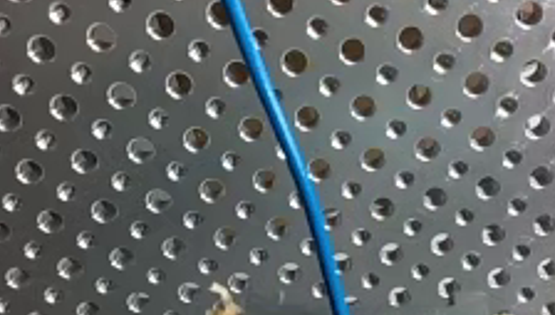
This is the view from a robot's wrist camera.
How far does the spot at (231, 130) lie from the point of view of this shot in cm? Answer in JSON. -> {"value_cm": 25.2}
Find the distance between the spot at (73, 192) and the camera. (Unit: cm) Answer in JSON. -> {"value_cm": 26.5}
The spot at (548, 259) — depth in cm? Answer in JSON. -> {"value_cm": 26.9}
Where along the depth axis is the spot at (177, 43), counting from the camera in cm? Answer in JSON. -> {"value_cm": 24.3}
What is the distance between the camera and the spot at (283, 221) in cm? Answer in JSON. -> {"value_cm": 26.9}
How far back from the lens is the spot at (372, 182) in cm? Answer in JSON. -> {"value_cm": 25.6}
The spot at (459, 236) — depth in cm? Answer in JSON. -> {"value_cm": 26.1}
